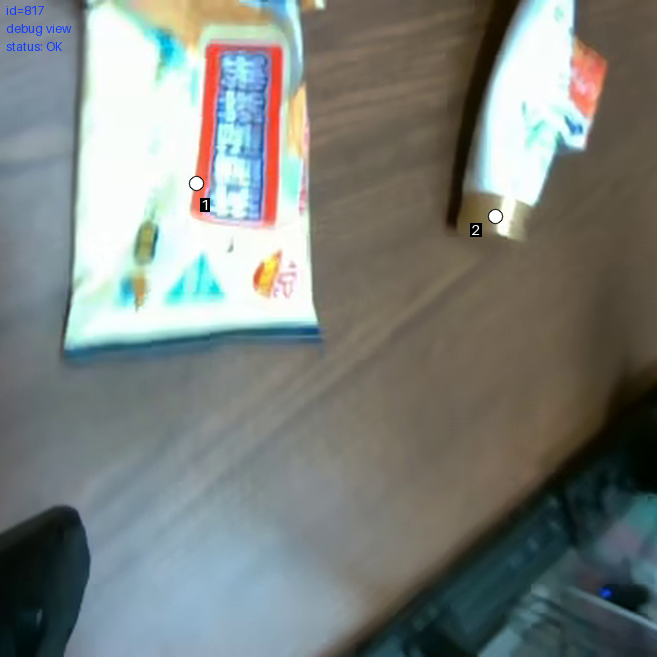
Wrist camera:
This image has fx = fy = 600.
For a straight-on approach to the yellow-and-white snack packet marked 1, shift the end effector 94 millimeters to the left and 9 millimeters up.
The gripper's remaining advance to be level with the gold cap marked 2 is 314 millimeters.
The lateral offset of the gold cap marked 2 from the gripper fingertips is 71 millimeters to the right.
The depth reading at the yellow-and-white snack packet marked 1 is 291 millimeters.
